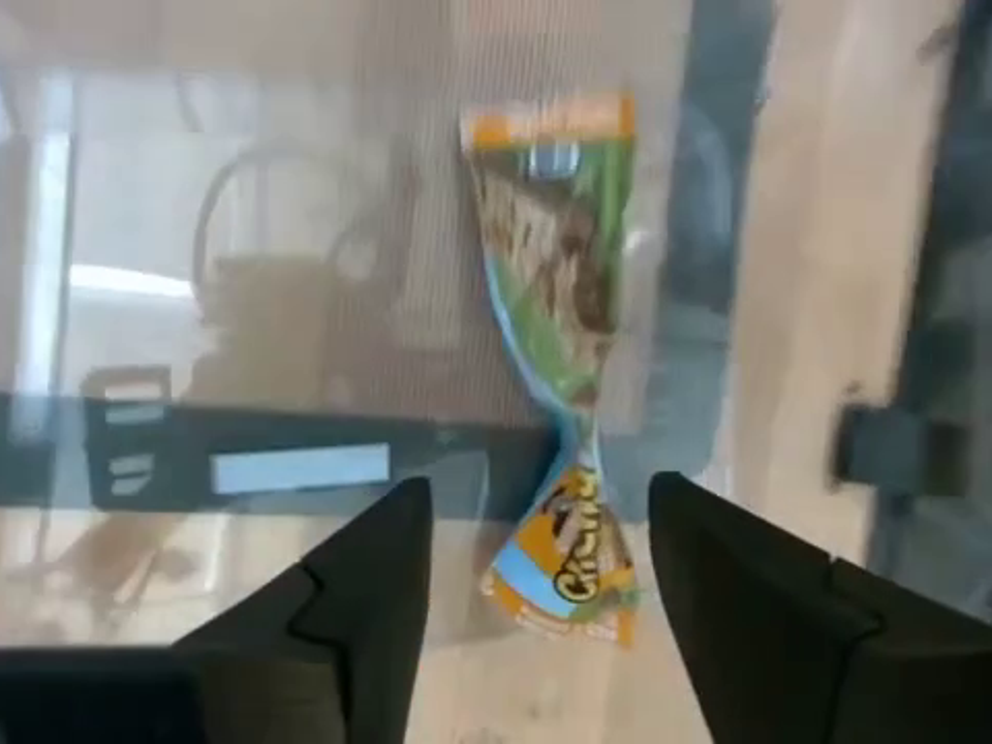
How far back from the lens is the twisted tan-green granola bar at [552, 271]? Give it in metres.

0.177 metres.

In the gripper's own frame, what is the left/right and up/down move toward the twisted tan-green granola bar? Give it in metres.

Right by 0.010 metres, up by 0.022 metres.

